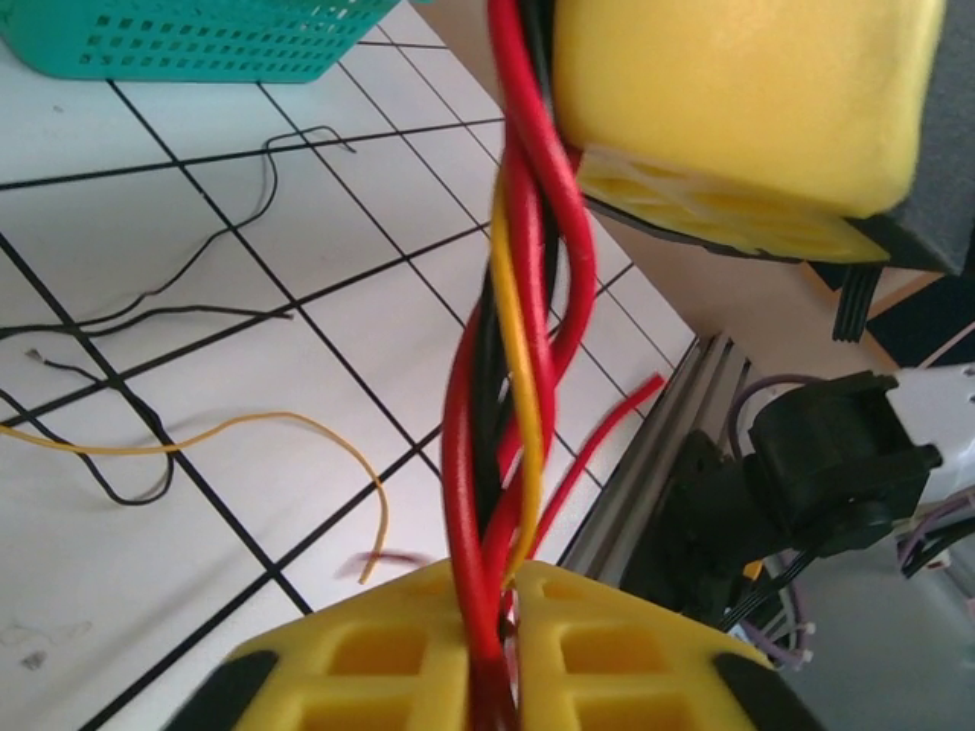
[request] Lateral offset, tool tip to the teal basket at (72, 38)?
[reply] left 19.7 cm
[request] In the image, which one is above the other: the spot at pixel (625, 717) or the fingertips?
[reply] the fingertips
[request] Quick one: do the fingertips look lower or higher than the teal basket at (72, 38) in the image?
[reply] lower
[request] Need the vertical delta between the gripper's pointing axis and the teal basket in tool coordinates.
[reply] up 8.7 cm
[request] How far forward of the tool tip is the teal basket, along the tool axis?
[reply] 25.1 cm
